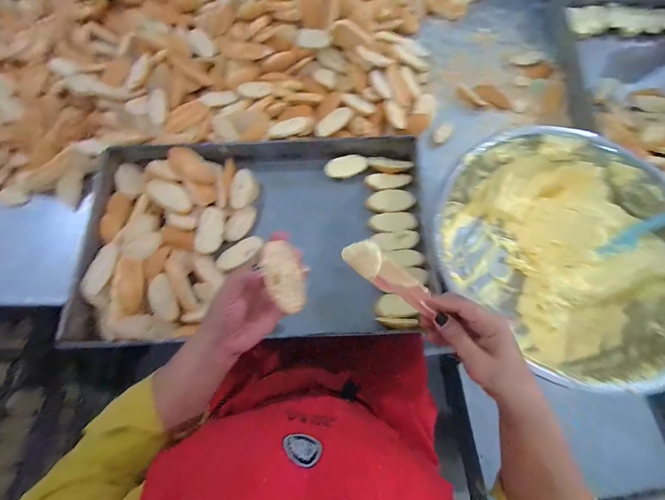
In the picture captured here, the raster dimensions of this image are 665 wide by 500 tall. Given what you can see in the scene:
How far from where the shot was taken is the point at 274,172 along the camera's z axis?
1.908ft

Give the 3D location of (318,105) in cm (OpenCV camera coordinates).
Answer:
(-3.1, -31.8, 64.5)

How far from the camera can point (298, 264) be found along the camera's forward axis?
323mm

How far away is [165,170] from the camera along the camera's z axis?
54.8cm

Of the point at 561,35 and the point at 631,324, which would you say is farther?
the point at 561,35

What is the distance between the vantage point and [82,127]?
667 millimetres

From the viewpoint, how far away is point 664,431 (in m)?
0.793

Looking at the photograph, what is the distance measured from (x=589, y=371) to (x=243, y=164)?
2.142 feet

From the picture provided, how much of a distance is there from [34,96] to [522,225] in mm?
1040

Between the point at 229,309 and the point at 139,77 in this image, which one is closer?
the point at 229,309

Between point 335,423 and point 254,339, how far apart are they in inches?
4.91

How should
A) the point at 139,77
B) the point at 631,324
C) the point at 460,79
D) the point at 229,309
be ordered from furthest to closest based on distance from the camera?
the point at 460,79 > the point at 139,77 > the point at 631,324 > the point at 229,309

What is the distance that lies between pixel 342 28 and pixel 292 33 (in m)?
0.116

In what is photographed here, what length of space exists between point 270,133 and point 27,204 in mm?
564

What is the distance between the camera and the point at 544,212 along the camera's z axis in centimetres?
53.6

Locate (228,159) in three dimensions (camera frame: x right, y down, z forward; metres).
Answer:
(-0.203, -0.177, 0.573)

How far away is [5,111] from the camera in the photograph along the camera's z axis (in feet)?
2.051

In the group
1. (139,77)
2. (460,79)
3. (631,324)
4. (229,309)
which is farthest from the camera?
(460,79)

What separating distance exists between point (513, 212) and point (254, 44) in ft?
2.107

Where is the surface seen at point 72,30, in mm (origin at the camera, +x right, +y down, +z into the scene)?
(-624, -525, 703)

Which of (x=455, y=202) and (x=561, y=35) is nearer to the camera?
(x=455, y=202)

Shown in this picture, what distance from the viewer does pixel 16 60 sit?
2.263 ft

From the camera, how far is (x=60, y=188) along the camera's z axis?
0.594 metres
